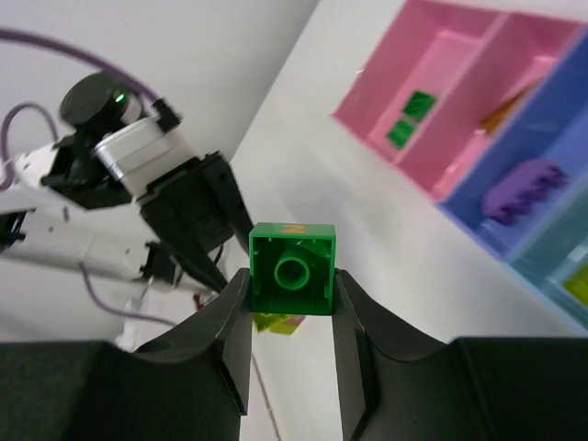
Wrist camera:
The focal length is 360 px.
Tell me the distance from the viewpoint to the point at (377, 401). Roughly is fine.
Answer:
Its depth is about 69 mm.
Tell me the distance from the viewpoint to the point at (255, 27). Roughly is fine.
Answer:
Its depth is about 830 mm.
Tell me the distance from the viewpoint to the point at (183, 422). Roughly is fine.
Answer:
Its depth is about 56 mm.
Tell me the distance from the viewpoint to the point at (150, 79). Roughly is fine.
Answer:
Its depth is about 818 mm.
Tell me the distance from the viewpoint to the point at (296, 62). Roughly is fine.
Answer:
Its depth is about 769 mm.
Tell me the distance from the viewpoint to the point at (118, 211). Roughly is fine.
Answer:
Its depth is about 967 mm.
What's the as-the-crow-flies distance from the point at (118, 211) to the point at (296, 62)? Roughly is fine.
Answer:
Approximately 608 mm.
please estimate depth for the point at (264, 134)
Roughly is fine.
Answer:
Estimated at 787 mm.
